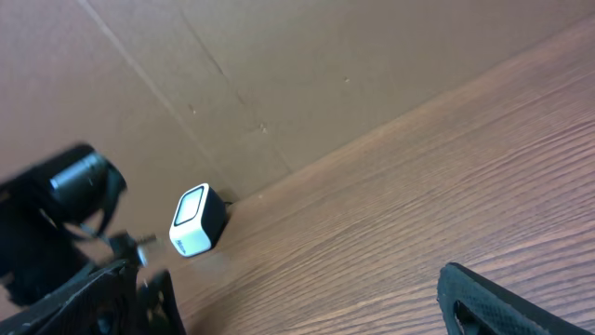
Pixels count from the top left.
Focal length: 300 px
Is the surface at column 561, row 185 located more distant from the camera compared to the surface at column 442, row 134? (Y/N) N.
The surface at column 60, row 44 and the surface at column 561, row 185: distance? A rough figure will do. 81 cm.
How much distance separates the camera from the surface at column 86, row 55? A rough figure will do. 59 cm.
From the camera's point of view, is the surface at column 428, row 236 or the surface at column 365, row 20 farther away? The surface at column 365, row 20.
